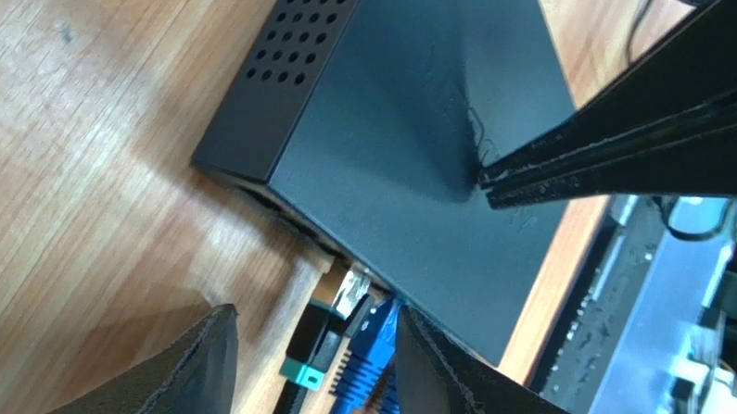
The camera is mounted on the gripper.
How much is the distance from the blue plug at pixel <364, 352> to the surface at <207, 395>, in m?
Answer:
0.075 m
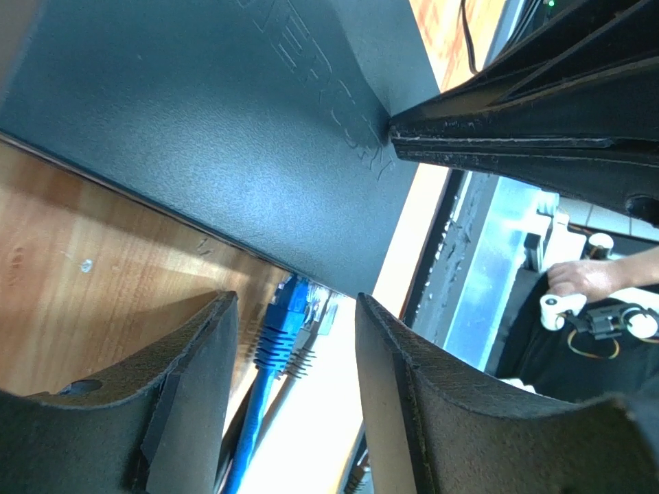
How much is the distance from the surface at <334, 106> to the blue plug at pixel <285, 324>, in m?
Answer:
0.079 m
